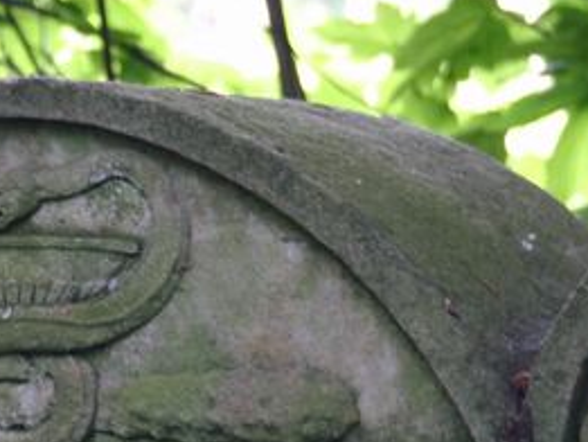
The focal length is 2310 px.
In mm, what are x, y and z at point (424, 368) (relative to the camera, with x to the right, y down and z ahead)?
(180, 204, 3201)

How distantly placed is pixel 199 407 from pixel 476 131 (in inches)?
68.2

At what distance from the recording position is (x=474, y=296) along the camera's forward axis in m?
3.27

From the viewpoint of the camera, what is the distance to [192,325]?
335 cm

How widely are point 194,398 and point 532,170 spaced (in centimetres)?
331

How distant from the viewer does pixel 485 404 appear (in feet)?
10.3

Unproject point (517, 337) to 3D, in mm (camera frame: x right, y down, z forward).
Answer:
(315, 164, 3287)

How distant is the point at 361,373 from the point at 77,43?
3798mm

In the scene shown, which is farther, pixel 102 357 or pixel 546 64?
pixel 546 64

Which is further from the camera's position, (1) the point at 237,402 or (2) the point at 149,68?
(2) the point at 149,68

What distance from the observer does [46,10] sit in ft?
17.3

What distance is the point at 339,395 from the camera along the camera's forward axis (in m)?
3.24

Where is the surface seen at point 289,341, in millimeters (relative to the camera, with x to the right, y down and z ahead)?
(-6, 172, 3292)

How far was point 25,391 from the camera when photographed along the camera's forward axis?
11.2 ft

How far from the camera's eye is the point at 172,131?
10.9 feet

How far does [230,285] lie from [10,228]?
37 centimetres

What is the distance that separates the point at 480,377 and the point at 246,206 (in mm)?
429

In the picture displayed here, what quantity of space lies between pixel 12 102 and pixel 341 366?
636 mm

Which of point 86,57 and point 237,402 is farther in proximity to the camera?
point 86,57

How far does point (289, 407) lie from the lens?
327cm

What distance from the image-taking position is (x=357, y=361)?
10.7 feet
